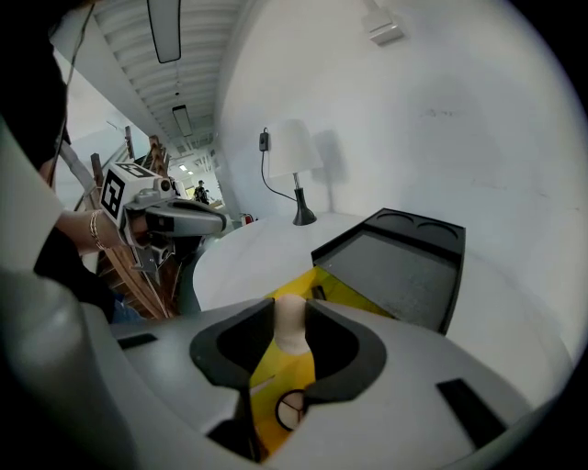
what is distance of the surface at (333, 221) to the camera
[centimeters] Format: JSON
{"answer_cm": 50.5}

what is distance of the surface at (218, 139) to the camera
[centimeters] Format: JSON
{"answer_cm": 238.2}

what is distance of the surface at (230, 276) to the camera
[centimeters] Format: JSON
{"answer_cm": 33.8}

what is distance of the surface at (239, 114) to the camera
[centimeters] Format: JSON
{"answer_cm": 107.3}

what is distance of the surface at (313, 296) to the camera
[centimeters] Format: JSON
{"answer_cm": 21.8}

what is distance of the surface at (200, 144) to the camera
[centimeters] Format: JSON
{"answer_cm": 309.4}

